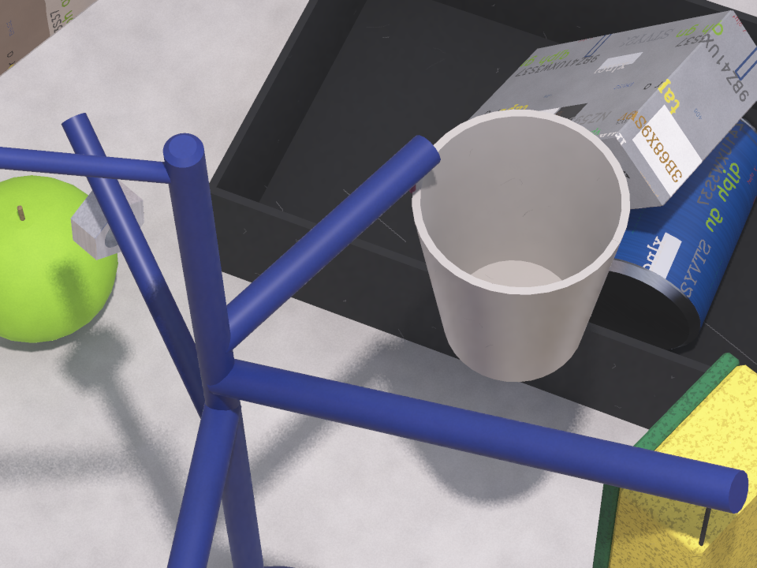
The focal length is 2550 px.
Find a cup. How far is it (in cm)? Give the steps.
Pixel: (520, 233)
Opposite edges: (413, 201), (605, 279)
Span in the image = sqrt((605 - 413)^2 + (279 - 201)^2) = 207 px
True span: about 7.5 cm
Distance from the camera = focal length * true span / span in the image = 2550 * 7.5 / 207 = 92.4 cm
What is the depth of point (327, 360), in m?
1.270
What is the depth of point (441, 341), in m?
1.262
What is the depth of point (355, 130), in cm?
133.5
